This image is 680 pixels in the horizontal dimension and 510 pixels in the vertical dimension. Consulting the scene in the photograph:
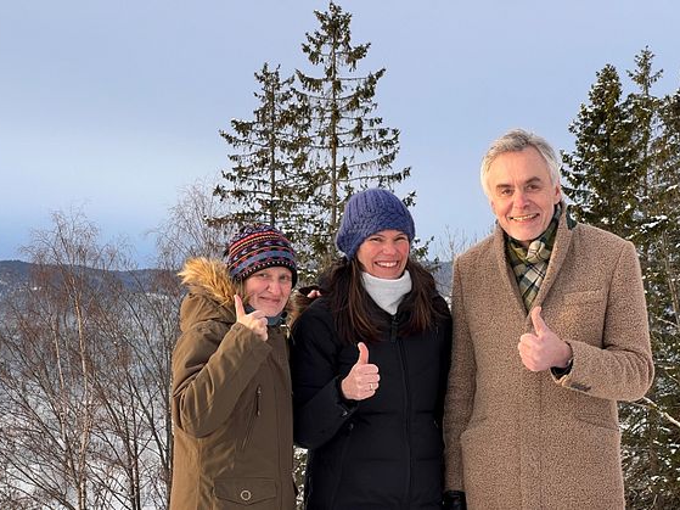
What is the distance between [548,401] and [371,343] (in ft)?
2.09

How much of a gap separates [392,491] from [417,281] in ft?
2.51

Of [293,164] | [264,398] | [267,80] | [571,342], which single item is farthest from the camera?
[267,80]

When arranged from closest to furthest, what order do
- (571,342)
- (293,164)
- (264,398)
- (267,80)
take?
(571,342), (264,398), (293,164), (267,80)

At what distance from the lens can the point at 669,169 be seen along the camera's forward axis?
19.7 m

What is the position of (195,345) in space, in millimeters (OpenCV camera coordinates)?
(-515, 320, 2654)

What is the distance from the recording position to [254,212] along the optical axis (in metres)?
18.3

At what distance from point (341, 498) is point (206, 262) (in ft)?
3.38

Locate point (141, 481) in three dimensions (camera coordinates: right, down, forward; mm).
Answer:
(-5622, 6420, 21187)

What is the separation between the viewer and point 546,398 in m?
2.44

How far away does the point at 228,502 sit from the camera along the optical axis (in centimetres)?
257

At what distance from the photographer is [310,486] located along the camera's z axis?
2740 millimetres

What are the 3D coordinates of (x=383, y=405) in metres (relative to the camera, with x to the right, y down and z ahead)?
(0.15, 0.53, 2.59)

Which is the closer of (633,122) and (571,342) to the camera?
(571,342)

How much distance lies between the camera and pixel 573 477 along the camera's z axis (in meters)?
2.39

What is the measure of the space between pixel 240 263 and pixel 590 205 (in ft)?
52.8

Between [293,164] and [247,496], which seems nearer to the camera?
[247,496]

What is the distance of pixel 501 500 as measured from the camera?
2474mm

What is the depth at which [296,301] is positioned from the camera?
3.00 metres

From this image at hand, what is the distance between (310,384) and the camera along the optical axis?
2.72 m

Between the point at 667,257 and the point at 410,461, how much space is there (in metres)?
16.9

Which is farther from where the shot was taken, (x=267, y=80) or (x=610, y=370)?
(x=267, y=80)

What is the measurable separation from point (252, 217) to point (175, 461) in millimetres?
15653
